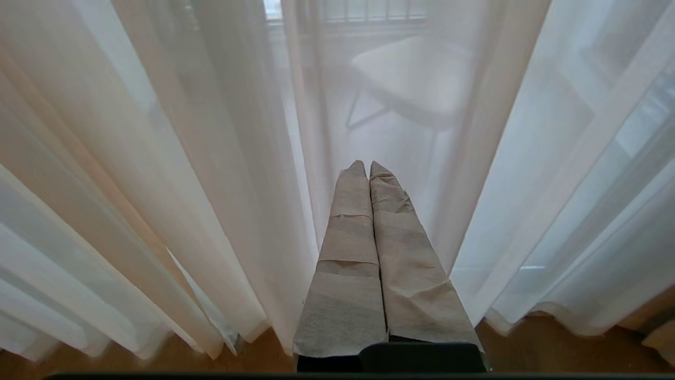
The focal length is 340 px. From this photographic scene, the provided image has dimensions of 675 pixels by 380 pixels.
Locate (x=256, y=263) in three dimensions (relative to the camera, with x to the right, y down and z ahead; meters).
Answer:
(-0.179, 0.146, 0.738)

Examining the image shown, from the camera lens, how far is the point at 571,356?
1.03 meters

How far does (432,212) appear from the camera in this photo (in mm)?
602

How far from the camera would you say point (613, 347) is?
1.04 metres

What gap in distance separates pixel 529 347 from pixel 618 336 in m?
0.28

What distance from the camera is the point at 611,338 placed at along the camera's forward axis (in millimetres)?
1050

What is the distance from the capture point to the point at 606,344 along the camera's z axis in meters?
1.04

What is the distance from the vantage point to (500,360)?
3.382ft

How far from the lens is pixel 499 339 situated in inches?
42.17

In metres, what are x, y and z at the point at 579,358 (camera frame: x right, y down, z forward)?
(0.720, 0.492, 1.023)

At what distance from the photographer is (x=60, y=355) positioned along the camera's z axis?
3.678 feet
